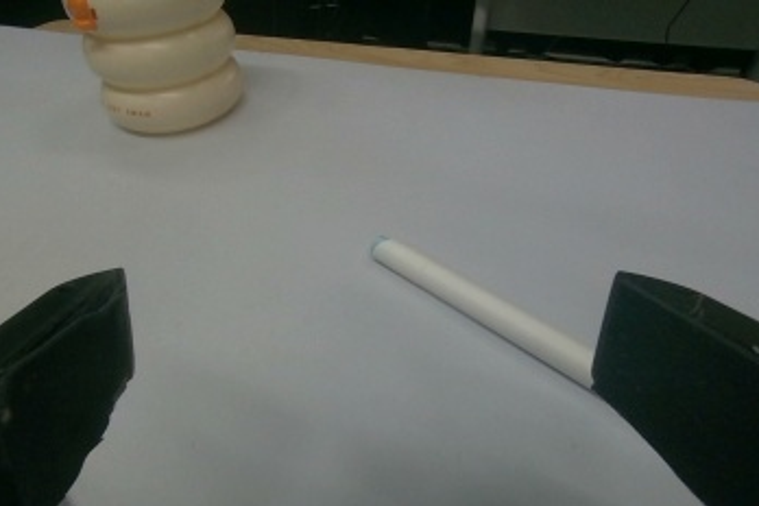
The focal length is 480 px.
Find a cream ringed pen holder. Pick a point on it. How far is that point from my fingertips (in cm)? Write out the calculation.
Where the fingertips would meet: at (351, 289), depth ≈ 11.2 cm
Cream ringed pen holder: at (158, 42), depth ≈ 28.8 cm
Ahead = object depth - fingertip depth = 28.8 - 11.2 = 17.6 cm
Right of the fingertips ≈ -10.4 cm
Down from the fingertips ≈ -14.0 cm
Total distance = √(ahead² + right² + down²) = √(17.6² + (-10.4)² + (-14.0)²) = 24.8 cm
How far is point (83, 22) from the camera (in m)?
0.280
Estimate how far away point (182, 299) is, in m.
0.214
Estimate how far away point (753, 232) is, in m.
0.221
